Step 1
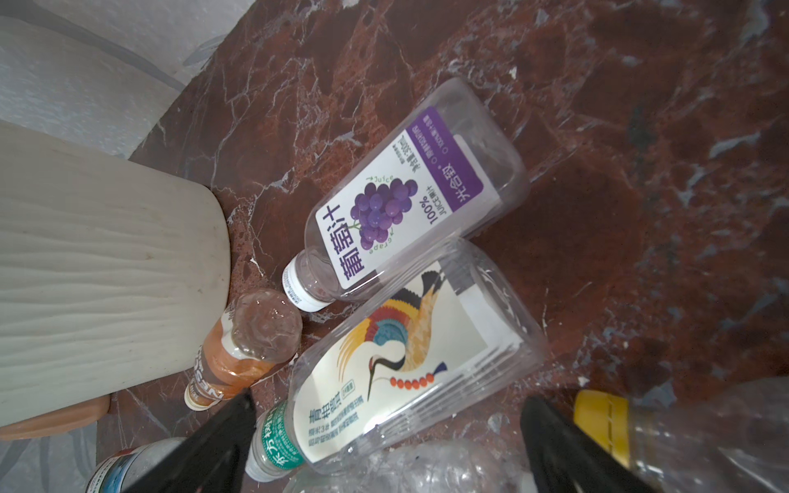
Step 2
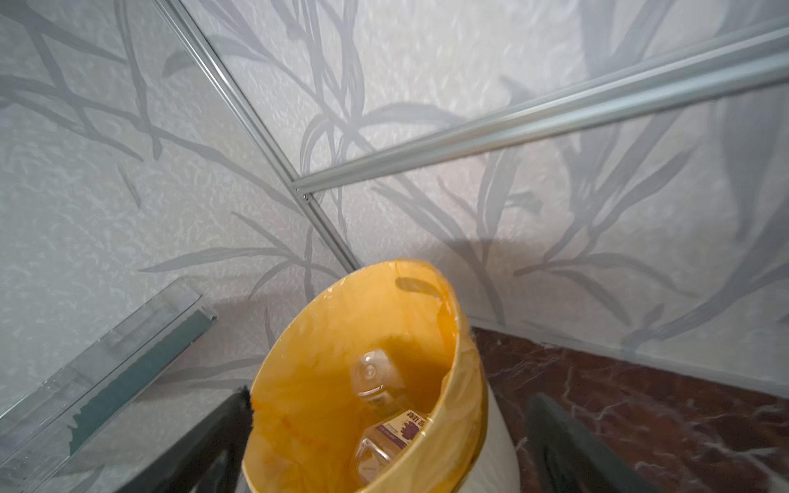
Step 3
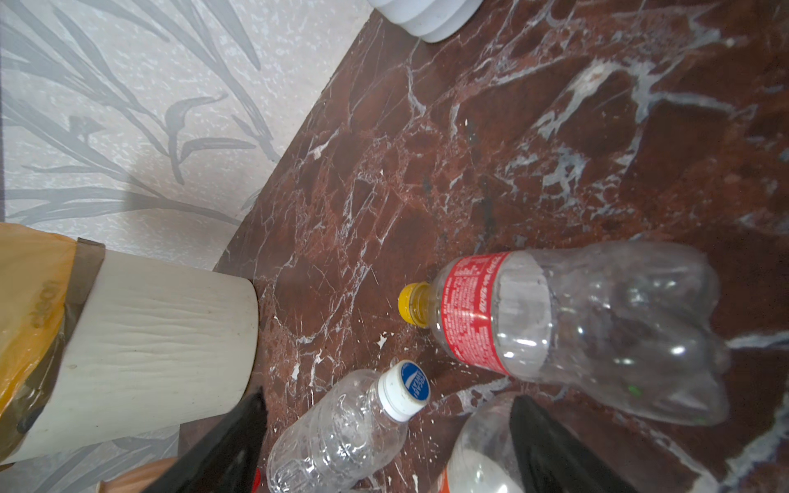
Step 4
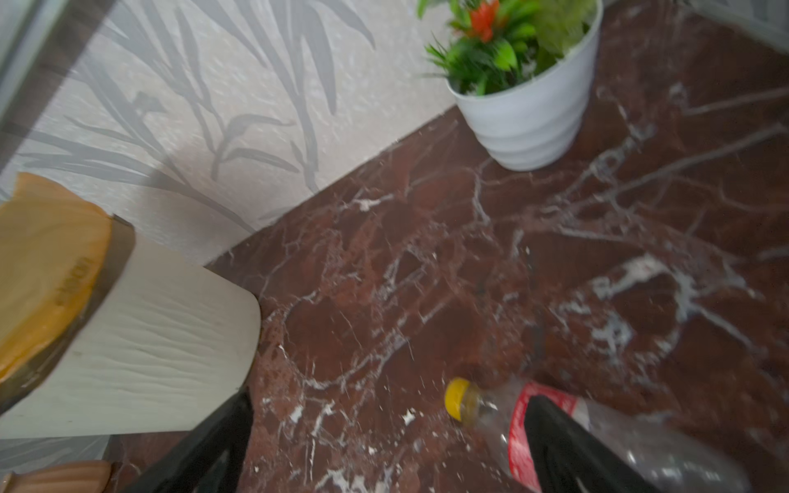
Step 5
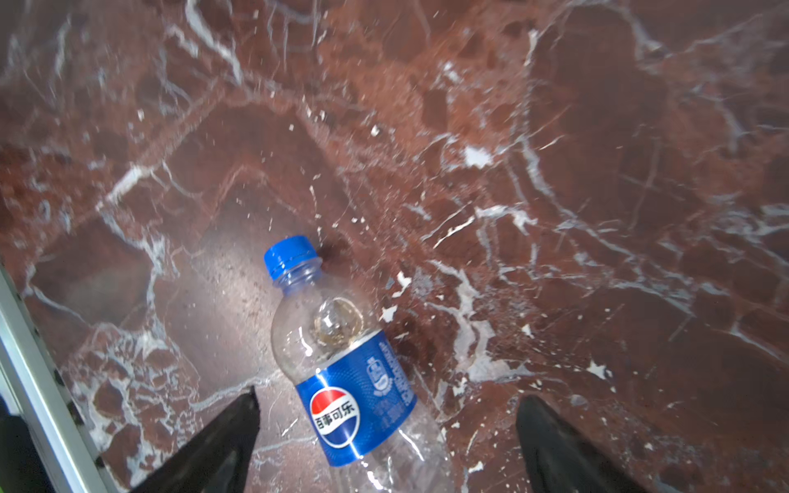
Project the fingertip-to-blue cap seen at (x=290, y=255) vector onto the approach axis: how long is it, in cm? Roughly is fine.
8
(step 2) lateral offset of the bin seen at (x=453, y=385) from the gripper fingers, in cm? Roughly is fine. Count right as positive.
+6
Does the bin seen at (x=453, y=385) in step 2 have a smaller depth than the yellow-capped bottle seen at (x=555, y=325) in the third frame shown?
No
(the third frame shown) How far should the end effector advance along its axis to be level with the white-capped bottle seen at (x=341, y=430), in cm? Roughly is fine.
6
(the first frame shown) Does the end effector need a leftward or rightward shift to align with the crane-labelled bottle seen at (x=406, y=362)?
right
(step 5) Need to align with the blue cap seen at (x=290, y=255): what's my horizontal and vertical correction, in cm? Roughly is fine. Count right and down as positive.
[-5, -1]
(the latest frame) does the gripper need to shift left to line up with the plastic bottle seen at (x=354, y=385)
Yes
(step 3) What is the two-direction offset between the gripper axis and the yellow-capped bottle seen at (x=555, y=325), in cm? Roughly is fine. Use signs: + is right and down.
[+7, -1]
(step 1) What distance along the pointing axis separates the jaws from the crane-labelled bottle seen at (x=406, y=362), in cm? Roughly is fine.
2
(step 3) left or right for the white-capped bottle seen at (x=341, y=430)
left
